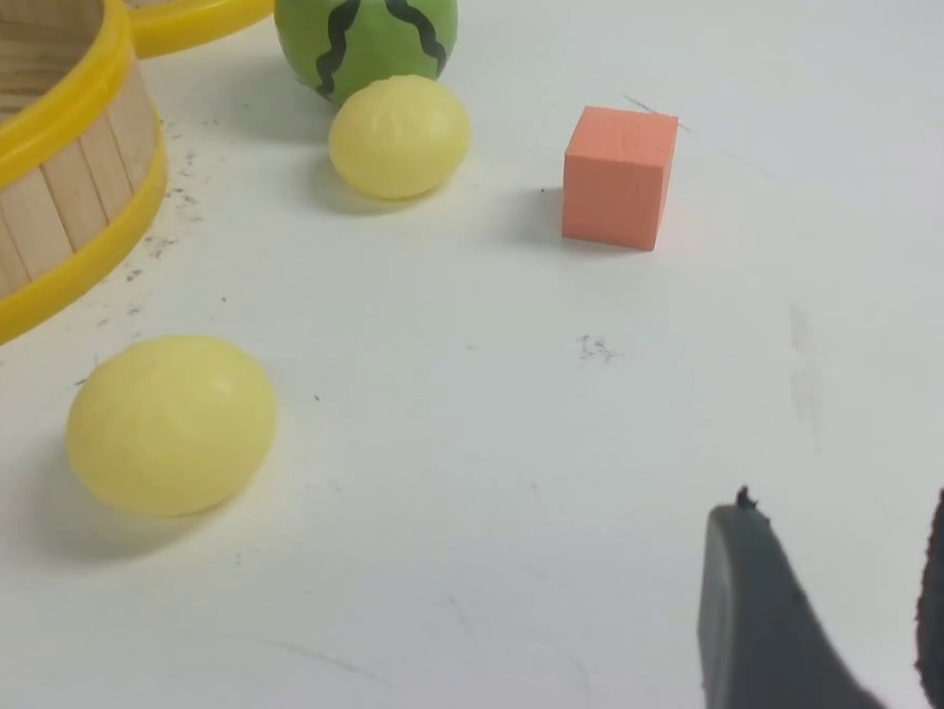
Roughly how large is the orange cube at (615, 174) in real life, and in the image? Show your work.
Real size ~ 4.6 cm
Edge pixels: (604, 242), (626, 111)
Size in pixels = sqrt((626 - 604)**2 + (242 - 111)**2) = 133 px
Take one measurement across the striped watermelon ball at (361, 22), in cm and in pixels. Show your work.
Real size ~ 7.2 cm
Edge pixels: (275, 22), (456, 22)
Size in pixels = 456 - 275 = 181 px
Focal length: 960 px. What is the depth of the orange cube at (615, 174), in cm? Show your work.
Distance = focal length * real size / size in pixels = 960 * 4.6 / 133 = 33.2 cm
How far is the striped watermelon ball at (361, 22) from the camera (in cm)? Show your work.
Distance = focal length * real size / size in pixels = 960 * 7.2 / 181 = 38.2 cm
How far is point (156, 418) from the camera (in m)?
0.249
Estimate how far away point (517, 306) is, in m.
0.325
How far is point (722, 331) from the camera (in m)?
0.312
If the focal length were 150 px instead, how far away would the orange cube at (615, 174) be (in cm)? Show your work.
Distance = focal length * real size / size in pixels = 150 * 4.6 / 133 = 5.2 cm
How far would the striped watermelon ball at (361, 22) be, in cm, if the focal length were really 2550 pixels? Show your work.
Distance = focal length * real size / size in pixels = 2550 * 7.2 / 181 = 101.4 cm
